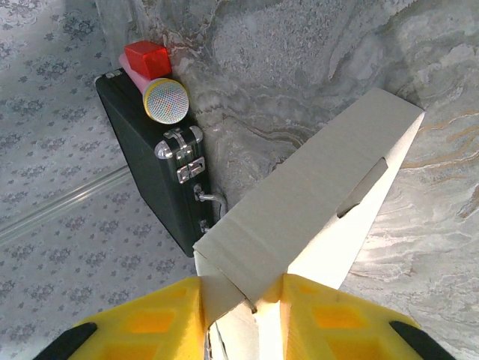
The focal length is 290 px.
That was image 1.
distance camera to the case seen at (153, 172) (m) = 0.409
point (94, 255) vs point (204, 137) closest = point (204, 137)
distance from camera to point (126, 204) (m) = 0.813
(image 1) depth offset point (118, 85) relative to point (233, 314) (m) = 0.320
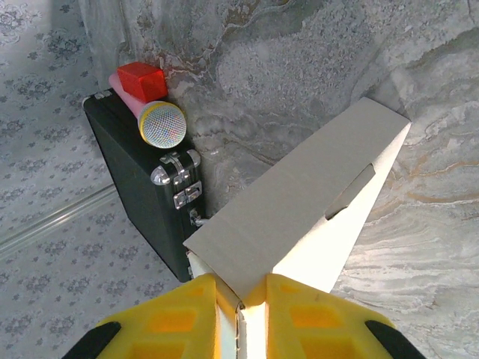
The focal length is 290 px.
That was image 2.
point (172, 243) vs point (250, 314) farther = point (172, 243)
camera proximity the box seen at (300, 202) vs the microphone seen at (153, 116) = box
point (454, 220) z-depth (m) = 0.160
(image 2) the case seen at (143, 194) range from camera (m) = 0.397
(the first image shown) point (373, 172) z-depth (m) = 0.123
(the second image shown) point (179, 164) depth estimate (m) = 0.332
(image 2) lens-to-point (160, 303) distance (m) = 0.073
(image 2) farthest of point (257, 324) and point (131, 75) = point (131, 75)
